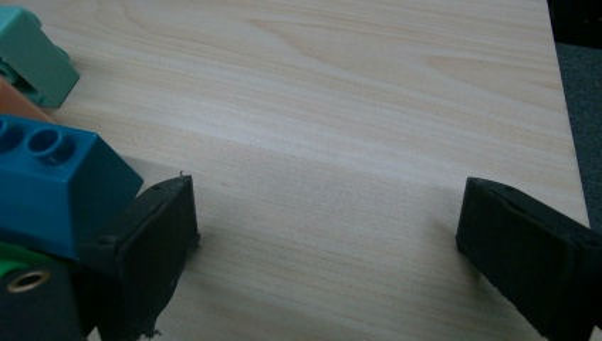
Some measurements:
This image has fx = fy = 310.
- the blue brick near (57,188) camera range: 8 centimeters.
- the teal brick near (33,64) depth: 11 centimeters.
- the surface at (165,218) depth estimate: 7 centimeters.
